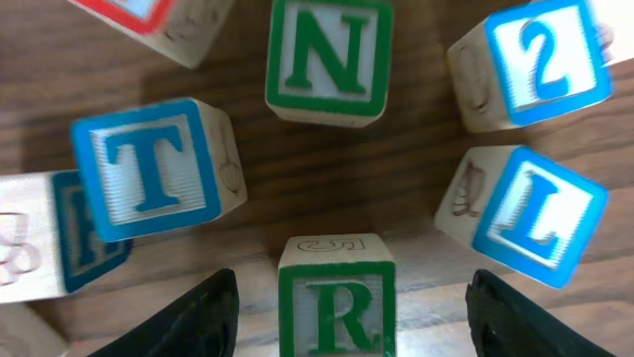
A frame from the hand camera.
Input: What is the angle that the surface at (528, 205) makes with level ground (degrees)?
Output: 1 degree
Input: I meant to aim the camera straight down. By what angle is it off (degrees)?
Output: 4 degrees
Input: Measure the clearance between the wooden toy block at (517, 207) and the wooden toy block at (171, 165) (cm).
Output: 6.1 cm
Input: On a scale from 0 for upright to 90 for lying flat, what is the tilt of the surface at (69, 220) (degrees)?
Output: 5 degrees
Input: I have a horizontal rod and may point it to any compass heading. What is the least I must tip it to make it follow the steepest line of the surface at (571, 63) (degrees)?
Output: 0 degrees
